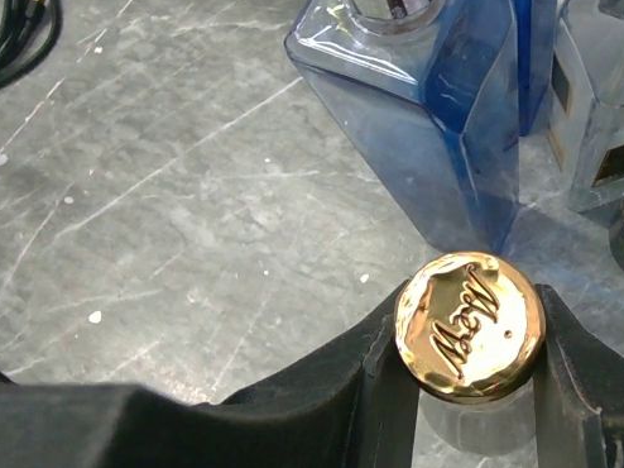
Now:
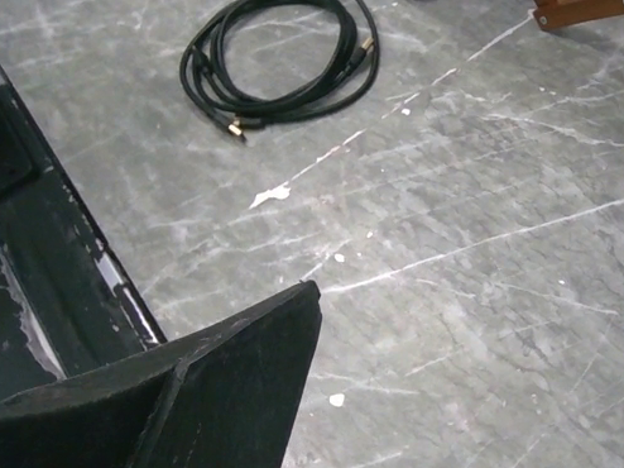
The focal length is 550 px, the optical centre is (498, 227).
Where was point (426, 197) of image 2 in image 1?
[134, 124]
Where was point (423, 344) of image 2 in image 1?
[159, 249]
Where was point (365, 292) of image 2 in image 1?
[99, 222]
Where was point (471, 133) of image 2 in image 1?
[163, 52]
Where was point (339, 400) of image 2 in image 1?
[97, 317]
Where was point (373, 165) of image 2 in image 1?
[79, 109]
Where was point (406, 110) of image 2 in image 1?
[98, 49]
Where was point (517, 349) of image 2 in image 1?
[239, 228]
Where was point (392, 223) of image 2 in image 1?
[109, 155]
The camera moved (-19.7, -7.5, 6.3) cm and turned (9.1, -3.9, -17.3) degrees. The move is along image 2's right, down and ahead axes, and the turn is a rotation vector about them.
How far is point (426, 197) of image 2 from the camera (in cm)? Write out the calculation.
In image 1: (134, 124)
Lens distortion: small
Without the rotation = (134, 124) rotated by (-9.1, 3.9, 17.3) degrees = (226, 123)
Shift in x = 226 - 426 = -200 px
Pixels from centre = 226 - 498 = -272 px
Depth = (focal length × move right - pixels from centre × move ahead) / shift = (550 × (-19.7) - (-272) × 6.3) / (-200) = (-10835 - (-1713.6)) / (-200) = -9121.4 / (-200) = 45.6 cm
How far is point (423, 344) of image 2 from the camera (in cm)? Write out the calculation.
In image 1: (159, 249)
Lens distortion: small
Without the rotation = (159, 249) rotated by (-9.1, 3.9, 17.3) degrees = (202, 240)
Shift in x = 202 - 423 = -221 px
Pixels from centre = 202 - 498 = -296 px
Depth = (focal length × move right - pixels from centre × move ahead) / shift = (550 × (-19.7) - (-296) × 6.3) / (-221) = (-10835 - (-1864.8)) / (-221) = -8970.2 / (-221) = 40.6 cm
